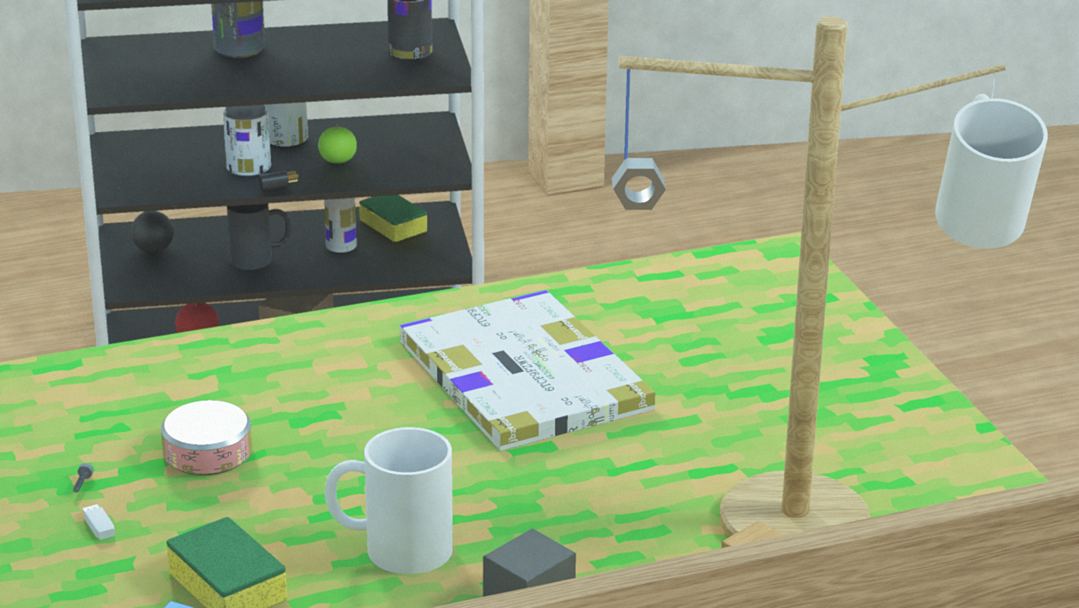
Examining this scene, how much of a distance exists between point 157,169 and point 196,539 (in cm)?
197.1

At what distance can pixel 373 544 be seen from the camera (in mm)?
2080

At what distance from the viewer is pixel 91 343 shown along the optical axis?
13.678 feet

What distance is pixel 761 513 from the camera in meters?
2.14

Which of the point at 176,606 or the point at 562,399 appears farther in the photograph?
the point at 562,399

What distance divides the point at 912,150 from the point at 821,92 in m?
3.02

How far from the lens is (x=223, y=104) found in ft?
12.37

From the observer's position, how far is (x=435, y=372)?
2.36m

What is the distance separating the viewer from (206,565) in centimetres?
202.3

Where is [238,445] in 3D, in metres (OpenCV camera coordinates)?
(-0.283, 0.133, 2.209)

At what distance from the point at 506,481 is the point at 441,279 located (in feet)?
5.92

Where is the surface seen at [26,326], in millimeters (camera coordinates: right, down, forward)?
(-922, 41, 4220)

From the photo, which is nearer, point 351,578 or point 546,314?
point 351,578

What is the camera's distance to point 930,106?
4945 mm

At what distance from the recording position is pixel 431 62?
3.91m

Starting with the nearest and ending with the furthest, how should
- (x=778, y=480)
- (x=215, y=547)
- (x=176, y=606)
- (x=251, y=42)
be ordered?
(x=176, y=606), (x=215, y=547), (x=778, y=480), (x=251, y=42)

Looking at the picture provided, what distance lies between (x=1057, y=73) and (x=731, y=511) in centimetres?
303.6

